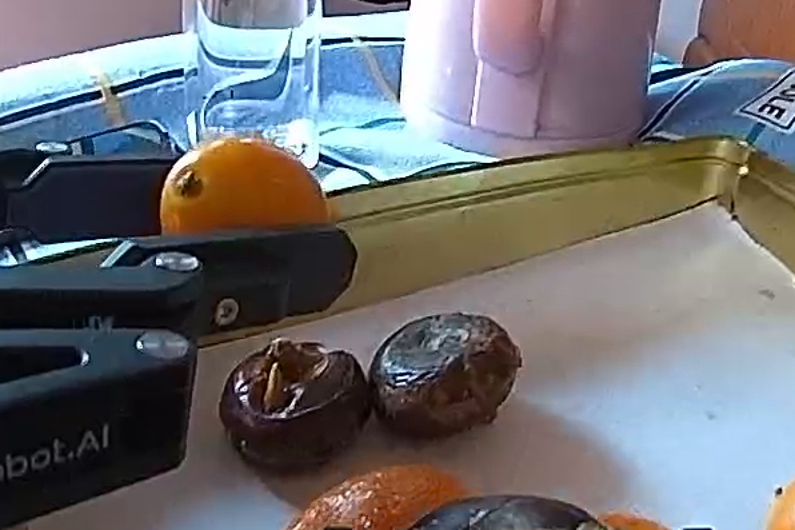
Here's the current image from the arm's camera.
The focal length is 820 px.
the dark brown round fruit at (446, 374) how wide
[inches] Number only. 1.6
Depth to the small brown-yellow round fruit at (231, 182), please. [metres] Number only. 0.152
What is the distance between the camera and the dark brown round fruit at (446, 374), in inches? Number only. 8.2
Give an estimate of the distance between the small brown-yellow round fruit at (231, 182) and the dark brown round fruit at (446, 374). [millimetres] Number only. 79
